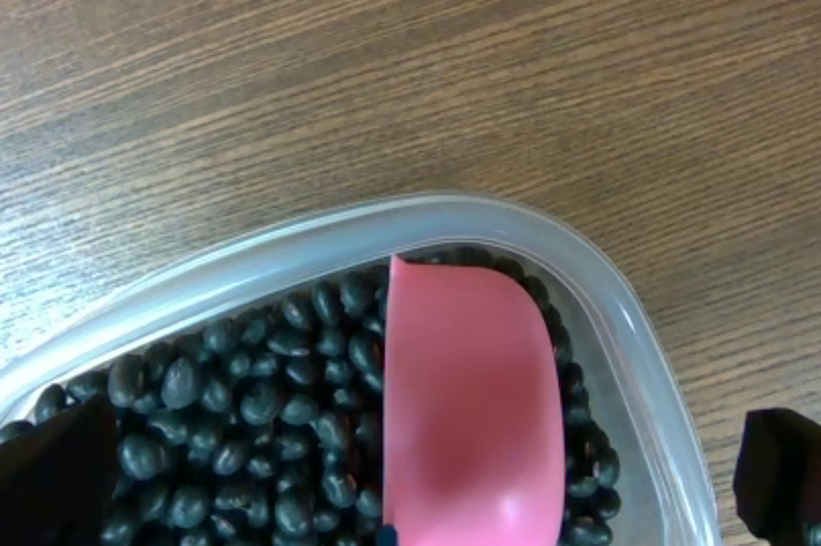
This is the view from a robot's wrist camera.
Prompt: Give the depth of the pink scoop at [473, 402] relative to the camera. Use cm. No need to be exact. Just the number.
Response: 13

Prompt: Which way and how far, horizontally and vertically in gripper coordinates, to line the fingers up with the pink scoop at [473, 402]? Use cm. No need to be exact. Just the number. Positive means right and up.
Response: [1, -2]

